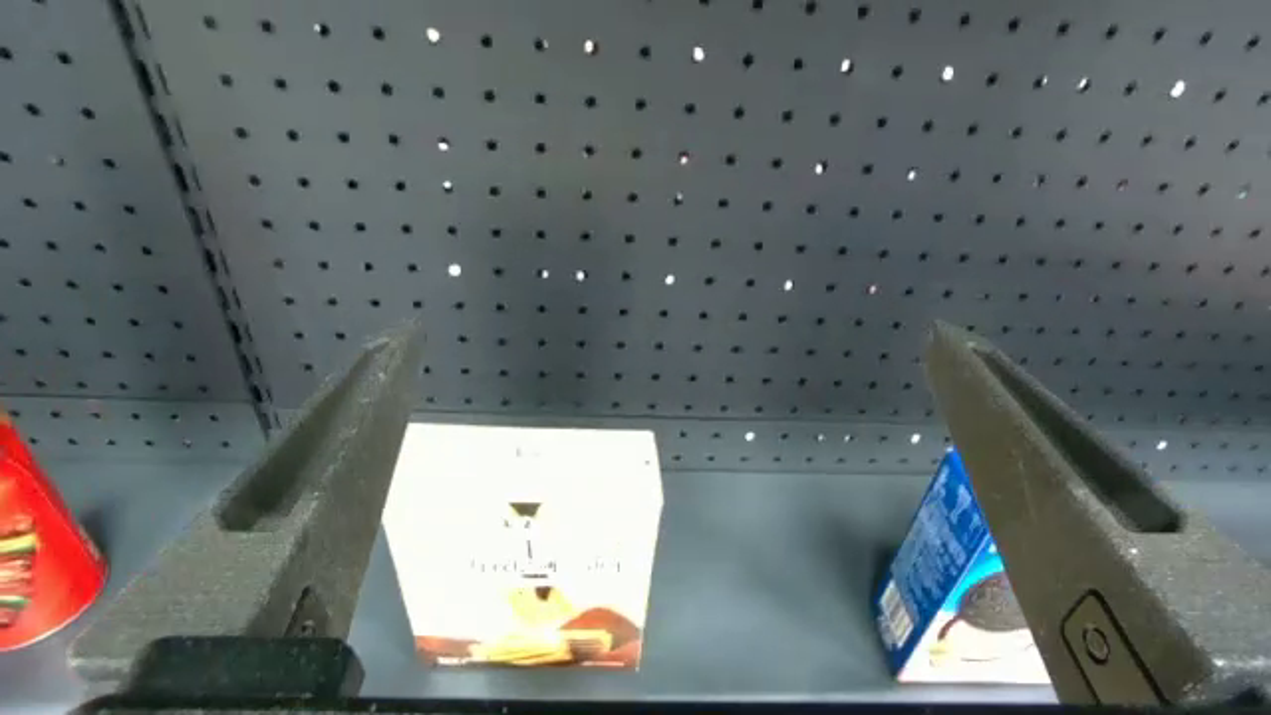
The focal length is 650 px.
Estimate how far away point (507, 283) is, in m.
0.382
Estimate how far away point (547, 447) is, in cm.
28.6
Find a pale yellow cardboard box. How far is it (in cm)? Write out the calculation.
Position in the image: (525, 545)
Edges: (391, 542), (655, 552)
Span in the image = √((655 − 391)² + (552 − 542)²) = 264 px
True span ≈ 11.8 cm
Depth = focal length × true span / span in the image = 650 × 11.8 / 264 = 29.1 cm
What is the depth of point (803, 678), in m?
0.388
